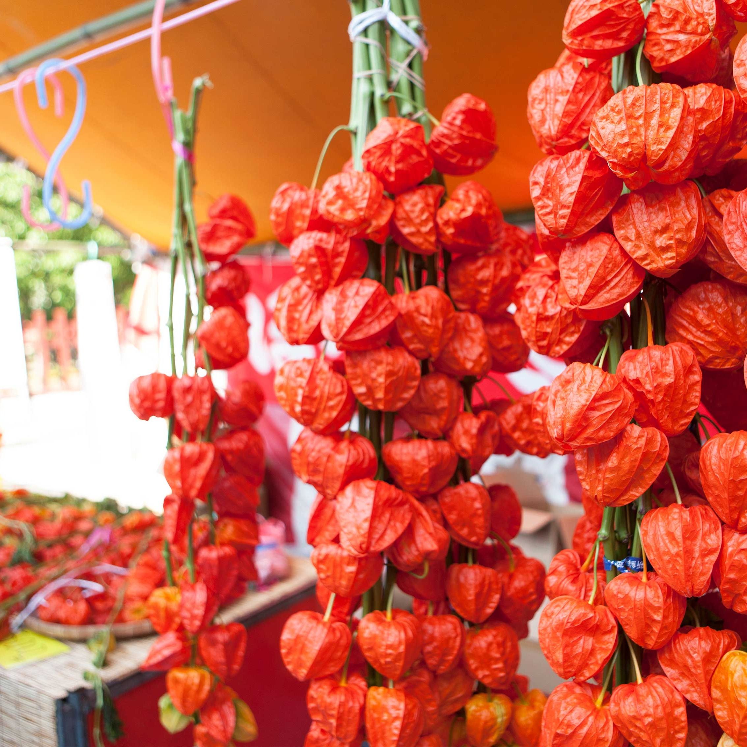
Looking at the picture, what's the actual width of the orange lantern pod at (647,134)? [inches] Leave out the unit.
2.3
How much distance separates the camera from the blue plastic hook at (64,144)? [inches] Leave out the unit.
38.1
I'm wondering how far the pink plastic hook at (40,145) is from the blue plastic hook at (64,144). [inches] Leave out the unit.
2.6
